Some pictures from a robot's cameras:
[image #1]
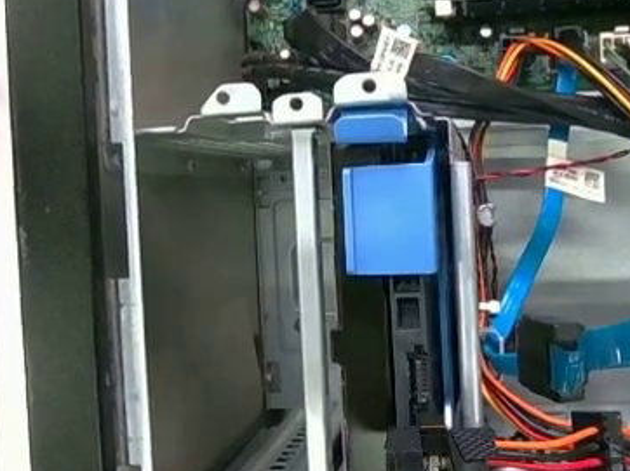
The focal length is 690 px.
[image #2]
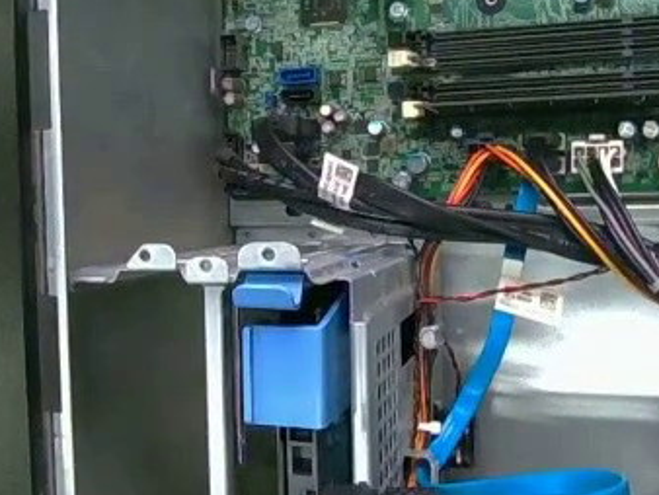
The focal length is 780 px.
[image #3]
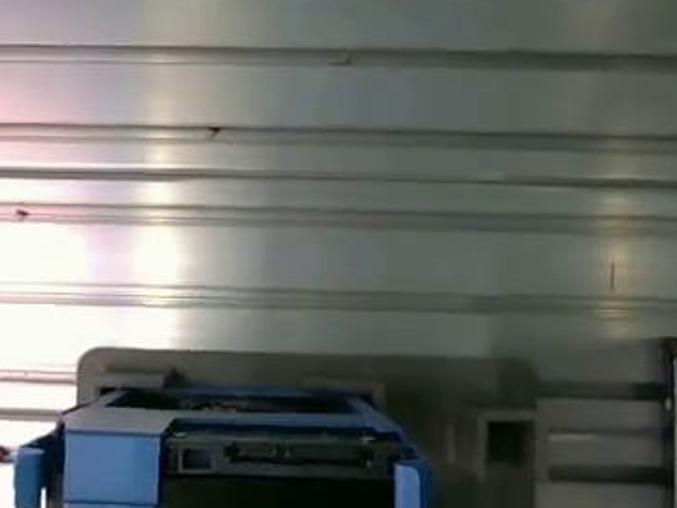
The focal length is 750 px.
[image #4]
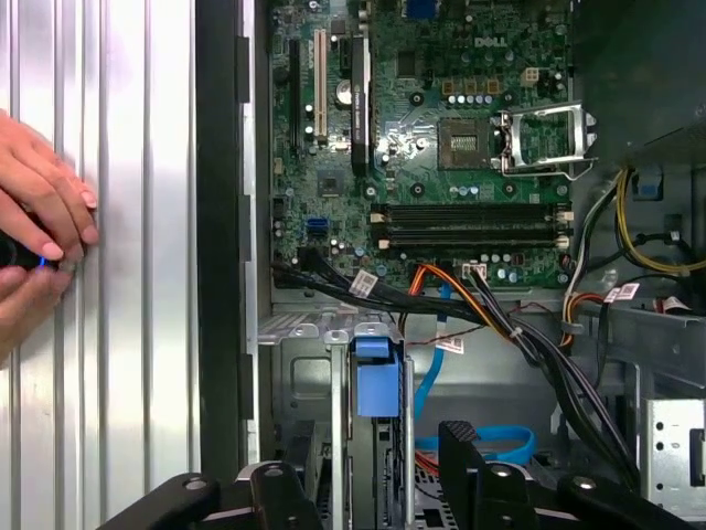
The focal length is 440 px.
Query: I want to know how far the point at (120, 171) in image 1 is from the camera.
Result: 16.7 centimetres
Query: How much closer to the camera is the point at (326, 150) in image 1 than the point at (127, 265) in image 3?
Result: 18.4 centimetres
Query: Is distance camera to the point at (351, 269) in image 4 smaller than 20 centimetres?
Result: No
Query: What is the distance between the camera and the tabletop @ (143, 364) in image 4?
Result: 38.3 centimetres
